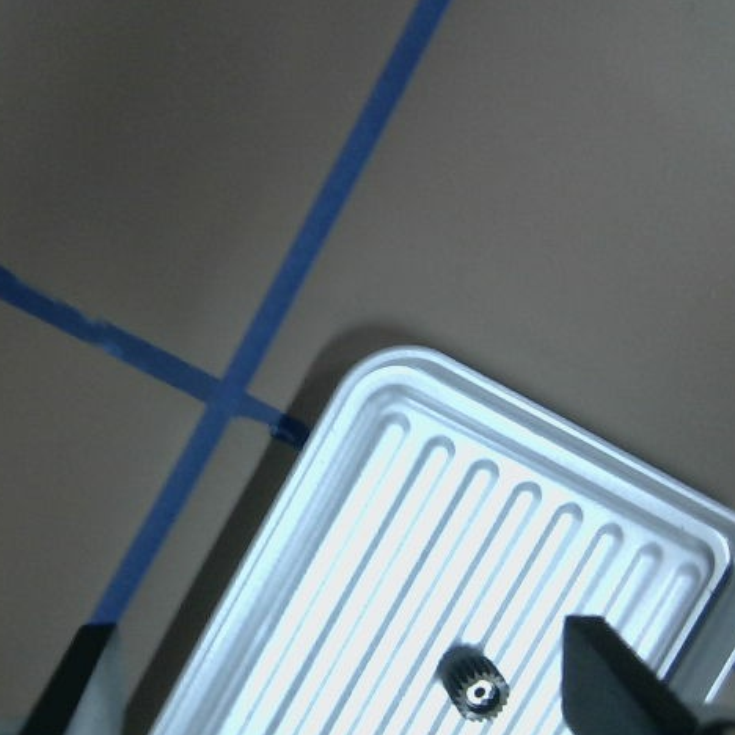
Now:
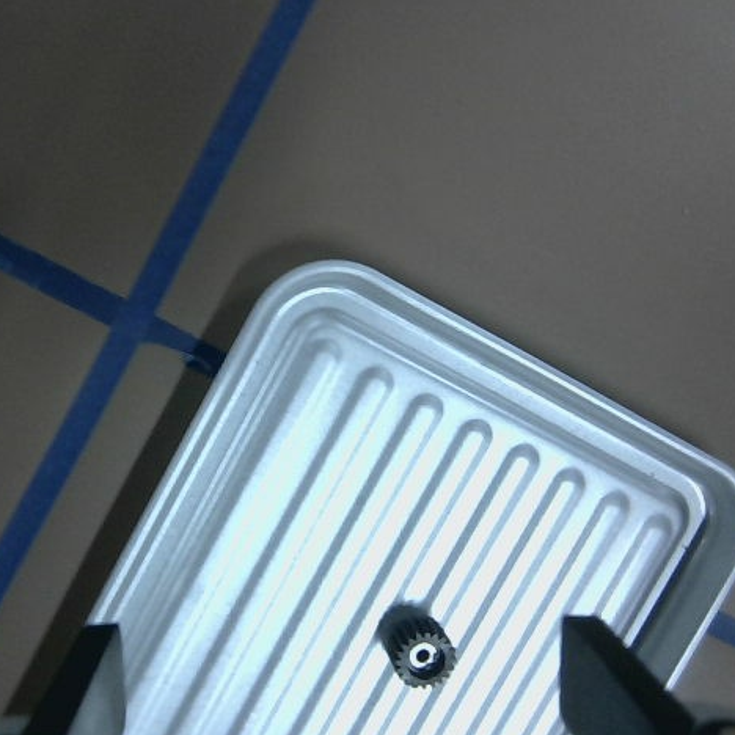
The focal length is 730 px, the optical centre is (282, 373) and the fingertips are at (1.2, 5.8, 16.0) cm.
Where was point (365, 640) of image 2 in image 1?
[426, 677]
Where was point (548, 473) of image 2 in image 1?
[591, 528]
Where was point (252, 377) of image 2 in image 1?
[330, 447]
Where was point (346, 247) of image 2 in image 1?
[416, 333]
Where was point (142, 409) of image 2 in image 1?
[233, 474]
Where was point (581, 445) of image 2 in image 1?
[621, 502]
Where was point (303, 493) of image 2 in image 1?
[374, 548]
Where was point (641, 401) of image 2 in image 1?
[675, 464]
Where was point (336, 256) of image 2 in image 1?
[408, 342]
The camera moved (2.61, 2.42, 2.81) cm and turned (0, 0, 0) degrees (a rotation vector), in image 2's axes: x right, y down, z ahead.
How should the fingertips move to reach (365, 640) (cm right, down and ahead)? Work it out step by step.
Match in image 1: (426, 677)
Lens distortion: small
Without the rotation = (426, 677) rotated by (0, 0, 0) degrees = (426, 677)
Parallax in x = 426 − 365 = 61 px
Pixels from centre = 426 − 282 = 144 px
Depth = (focal length × move right − pixels from centre × move ahead) / parallax = (730 × 2.61 − 144 × 2.81) / 61 = (1905.3 − 404.64) / 61 = 1500.66 / 61 = 24.6 cm
Right of the camera = (x − centre x) × depth / focal length = (365 − 282) × 24.6 / 730 = 2.8 cm
Down from the camera = (y − centre y) × depth / focal length = (640 − 373) × 24.6 / 730 = 9.0 cm
From the fingertips = (right, down, depth) − fingertips = (2.8, 9.0, 24.6) − (1.2, 5.8, 16.0) = (1.6, 3.2, 8.6) cm
Is that point where the fingertips would close? no
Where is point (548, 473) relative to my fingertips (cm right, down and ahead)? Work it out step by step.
Match in image 1: (591, 528)
Lens distortion: small
Without the rotation = (591, 528) rotated by (0, 0, 0) degrees = (591, 528)
Parallax in y = 528 − 473 = 55 px
Pixels from centre = 528 − 373 = 155 px
Depth = (focal length × move down − pixels from centre × move ahead) / parallax = (730 × 2.42 − 155 × 2.81) / 55 = (1766.6 − 435.55) / 55 = 1331.05 / 55 = 24.2 cm
Right of the camera = (x − centre x) × depth / focal length = (548 − 282) × 24.2 / 730 = 8.8 cm
Down from the camera = (y − centre y) × depth / focal length = (473 − 373) × 24.2 / 730 = 3.3 cm
From the fingertips = (right, down, depth) − fingertips = (8.8, 3.3, 24.2) − (1.2, 5.8, 16.0) = (7.6, -2.5, 8.2) cm
Is that point where the fingertips would close? no
